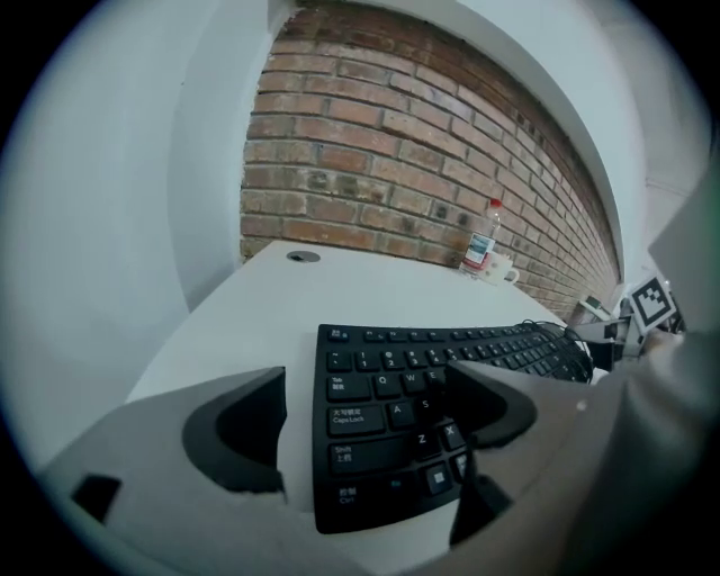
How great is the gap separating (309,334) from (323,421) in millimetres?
92

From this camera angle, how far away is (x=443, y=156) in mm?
340

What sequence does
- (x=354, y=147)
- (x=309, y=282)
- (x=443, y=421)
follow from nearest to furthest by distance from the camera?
(x=443, y=421) → (x=309, y=282) → (x=354, y=147)

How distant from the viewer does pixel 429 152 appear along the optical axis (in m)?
0.332

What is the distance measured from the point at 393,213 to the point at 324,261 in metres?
0.210

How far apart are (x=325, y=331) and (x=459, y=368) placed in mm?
102

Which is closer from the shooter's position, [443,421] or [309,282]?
[443,421]

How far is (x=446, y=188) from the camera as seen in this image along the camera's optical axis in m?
0.379

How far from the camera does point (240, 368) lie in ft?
0.352

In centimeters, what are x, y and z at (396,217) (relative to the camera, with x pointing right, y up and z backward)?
(8.1, 17.1, -40.1)

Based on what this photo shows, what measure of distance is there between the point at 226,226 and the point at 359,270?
0.314 metres

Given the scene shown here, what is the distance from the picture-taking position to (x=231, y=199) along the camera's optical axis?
29.4 cm

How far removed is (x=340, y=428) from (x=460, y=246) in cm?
53.1

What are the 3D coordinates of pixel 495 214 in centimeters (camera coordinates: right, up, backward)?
(33.4, 18.3, -35.0)

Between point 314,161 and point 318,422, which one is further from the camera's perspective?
point 314,161

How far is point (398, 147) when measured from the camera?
0.322 meters

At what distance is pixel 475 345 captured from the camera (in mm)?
114

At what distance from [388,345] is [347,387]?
0.159ft

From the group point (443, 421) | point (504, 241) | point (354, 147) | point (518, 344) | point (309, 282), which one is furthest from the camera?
point (504, 241)

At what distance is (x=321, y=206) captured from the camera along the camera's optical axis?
36.3 centimetres

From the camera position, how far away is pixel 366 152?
32.0 centimetres

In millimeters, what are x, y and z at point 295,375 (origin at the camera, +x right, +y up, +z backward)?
(-53, -69, -117)

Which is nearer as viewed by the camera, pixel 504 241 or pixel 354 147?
pixel 354 147
